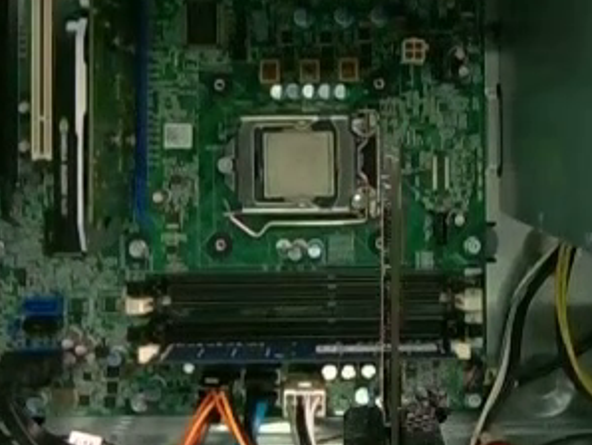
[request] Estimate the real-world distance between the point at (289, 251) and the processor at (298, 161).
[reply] 4.1 centimetres.
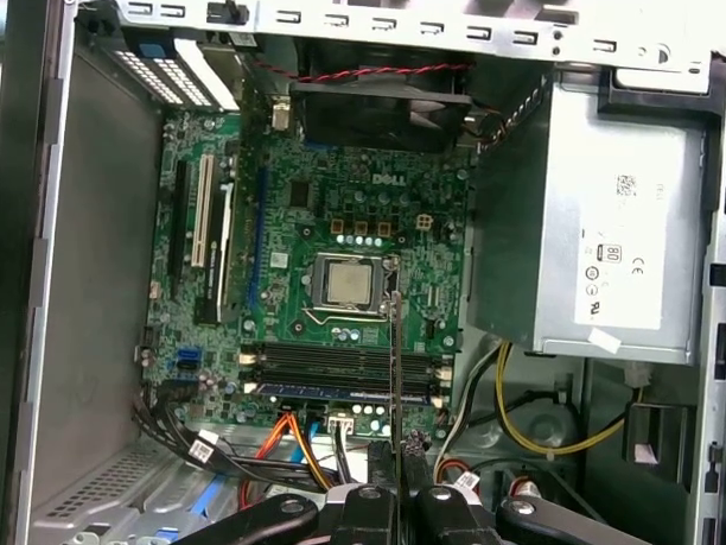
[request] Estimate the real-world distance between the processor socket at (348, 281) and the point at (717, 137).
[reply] 24.1 centimetres.
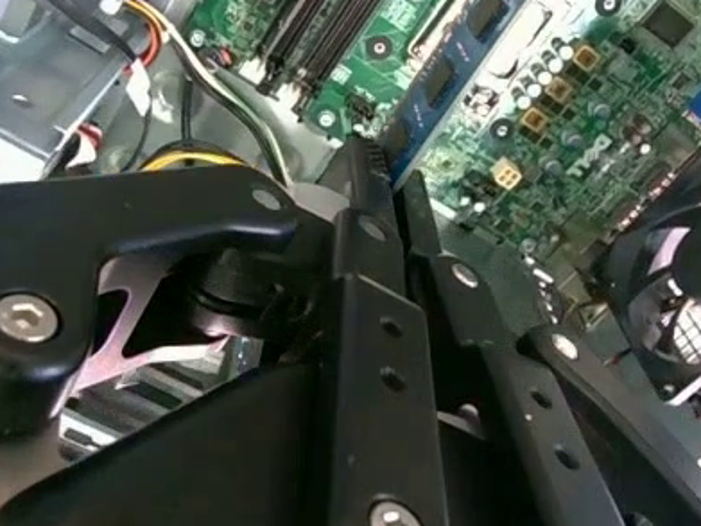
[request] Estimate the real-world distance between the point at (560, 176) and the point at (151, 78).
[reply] 21.3 centimetres.
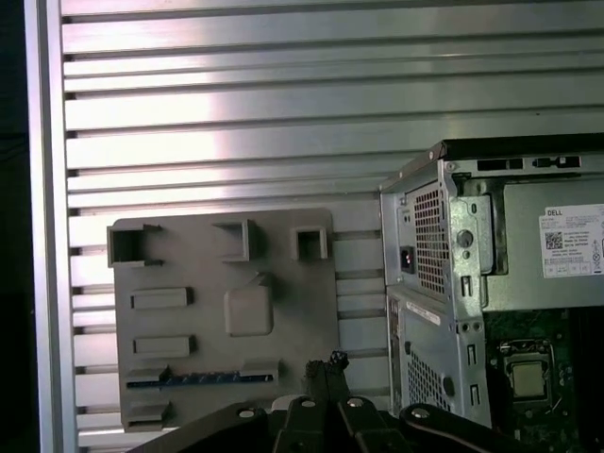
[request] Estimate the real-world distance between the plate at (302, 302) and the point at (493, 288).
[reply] 19.2 centimetres.
